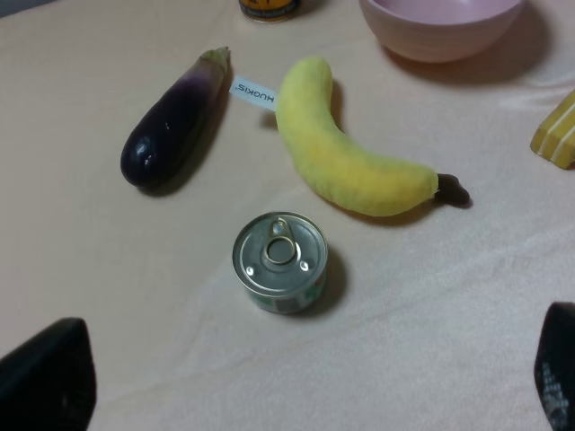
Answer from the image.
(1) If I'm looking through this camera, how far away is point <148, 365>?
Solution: It's 0.361 m away.
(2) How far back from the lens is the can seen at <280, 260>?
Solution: 0.352 m.
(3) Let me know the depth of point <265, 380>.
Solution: The depth is 0.346 m.
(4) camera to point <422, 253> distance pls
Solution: Somewhere near 0.385 m.
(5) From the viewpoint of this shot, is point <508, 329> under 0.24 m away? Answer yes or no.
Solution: no
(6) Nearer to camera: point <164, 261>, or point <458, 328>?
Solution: Point <458, 328>, I think.
